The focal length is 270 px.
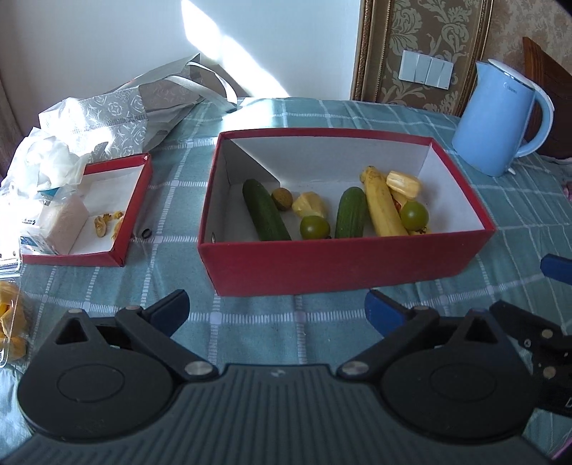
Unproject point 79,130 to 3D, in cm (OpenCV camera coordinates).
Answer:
(-38.2, -18.7, 38.5)

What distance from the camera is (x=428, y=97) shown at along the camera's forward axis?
0.629 meters

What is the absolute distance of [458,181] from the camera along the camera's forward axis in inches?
11.13

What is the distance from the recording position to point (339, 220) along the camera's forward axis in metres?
0.310

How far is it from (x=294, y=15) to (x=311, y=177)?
504 mm

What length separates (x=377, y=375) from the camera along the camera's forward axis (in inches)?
2.30

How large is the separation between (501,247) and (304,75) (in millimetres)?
659

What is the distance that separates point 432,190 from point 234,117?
40.4 centimetres

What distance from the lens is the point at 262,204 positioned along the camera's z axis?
12.49 inches

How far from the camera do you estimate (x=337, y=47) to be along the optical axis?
0.604 meters

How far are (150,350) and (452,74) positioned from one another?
2.894ft

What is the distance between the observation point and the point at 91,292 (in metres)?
0.277

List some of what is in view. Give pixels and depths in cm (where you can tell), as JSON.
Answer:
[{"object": "small brown fruit", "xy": [282, 199], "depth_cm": 34.1}, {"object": "grey bag", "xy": [143, 104]}, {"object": "large red box", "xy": [343, 267], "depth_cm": 24.2}, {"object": "wrapped block", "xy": [60, 224], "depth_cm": 28.6}, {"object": "blue kettle", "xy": [501, 118]}, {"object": "banana", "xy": [383, 206], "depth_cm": 30.9}]

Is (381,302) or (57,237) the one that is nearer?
(381,302)

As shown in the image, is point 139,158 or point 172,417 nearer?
point 172,417

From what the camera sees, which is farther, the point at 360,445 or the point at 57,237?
the point at 57,237

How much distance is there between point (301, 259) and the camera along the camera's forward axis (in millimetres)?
228

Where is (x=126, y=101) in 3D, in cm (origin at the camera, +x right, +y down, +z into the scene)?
(-25.4, -21.1, 36.1)
